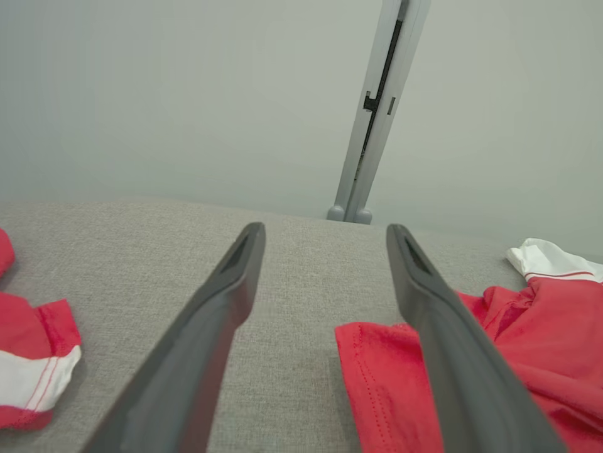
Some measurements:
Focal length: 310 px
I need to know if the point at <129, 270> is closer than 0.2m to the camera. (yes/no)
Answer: No.
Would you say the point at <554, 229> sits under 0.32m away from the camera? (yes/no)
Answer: No.
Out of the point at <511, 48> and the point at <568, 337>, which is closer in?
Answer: The point at <568, 337>.
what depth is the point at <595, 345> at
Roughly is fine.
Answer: 0.24m.
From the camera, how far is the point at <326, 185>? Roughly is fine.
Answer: 0.69m.
